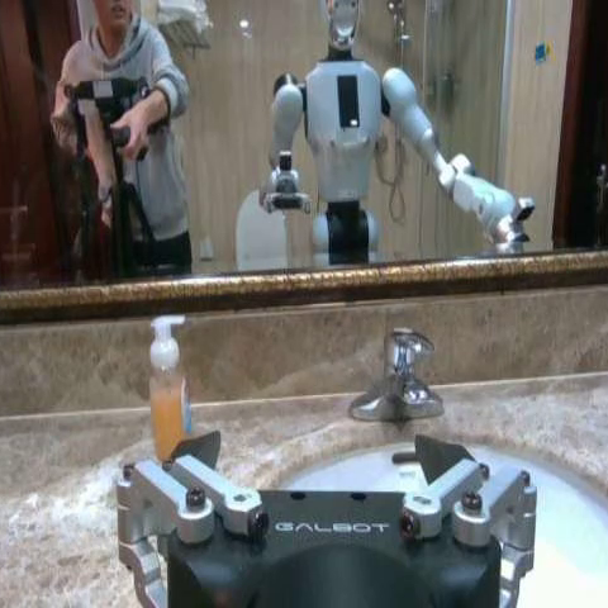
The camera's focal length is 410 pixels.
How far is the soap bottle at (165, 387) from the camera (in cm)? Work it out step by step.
Real size ≈ 5.0 cm
Edge pixels: (150, 389), (187, 386)
Size in the image = sqrt((187 - 150)^2 + (389 - 386)^2) = 37 px
Distance = focal length * real size / size in the image = 410 * 5.0 / 37 = 55.4 cm
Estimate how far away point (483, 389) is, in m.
0.732
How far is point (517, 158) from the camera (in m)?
2.118
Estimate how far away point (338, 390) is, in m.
0.740
